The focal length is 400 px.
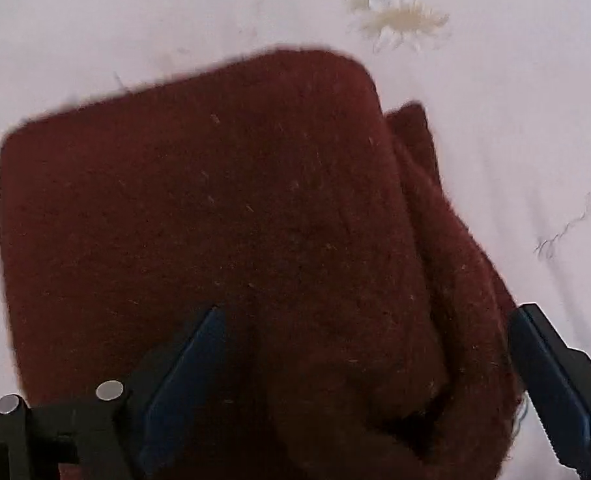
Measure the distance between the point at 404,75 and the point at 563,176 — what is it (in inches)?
5.66

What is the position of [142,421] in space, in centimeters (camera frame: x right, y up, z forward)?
(-3.3, -3.7, 7.2)

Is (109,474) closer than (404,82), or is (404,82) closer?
(109,474)

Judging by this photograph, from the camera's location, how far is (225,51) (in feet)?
0.830

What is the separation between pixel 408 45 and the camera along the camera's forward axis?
0.859 ft

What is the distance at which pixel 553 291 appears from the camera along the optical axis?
0.747ft

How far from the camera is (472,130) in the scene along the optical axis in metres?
0.250

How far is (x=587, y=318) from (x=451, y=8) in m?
0.276

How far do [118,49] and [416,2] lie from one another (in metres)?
0.239

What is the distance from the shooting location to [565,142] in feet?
0.835

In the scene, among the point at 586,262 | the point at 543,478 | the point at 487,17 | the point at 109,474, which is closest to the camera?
the point at 109,474

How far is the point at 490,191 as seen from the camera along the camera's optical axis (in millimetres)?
241

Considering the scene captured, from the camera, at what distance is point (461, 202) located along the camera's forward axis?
23.8 centimetres

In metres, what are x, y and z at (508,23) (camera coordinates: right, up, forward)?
(0.184, 0.193, 0.278)

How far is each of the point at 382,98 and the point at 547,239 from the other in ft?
0.501

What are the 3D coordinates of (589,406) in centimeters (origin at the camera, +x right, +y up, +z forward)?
(5.7, -3.7, 6.0)

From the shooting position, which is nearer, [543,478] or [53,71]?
[543,478]

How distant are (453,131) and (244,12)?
17.9 centimetres

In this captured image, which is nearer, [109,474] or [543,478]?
[109,474]

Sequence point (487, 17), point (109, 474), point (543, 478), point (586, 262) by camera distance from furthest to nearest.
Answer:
point (487, 17) → point (586, 262) → point (543, 478) → point (109, 474)

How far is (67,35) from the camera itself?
250 mm

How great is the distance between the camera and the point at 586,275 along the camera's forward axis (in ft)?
0.759

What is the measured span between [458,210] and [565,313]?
0.108 meters
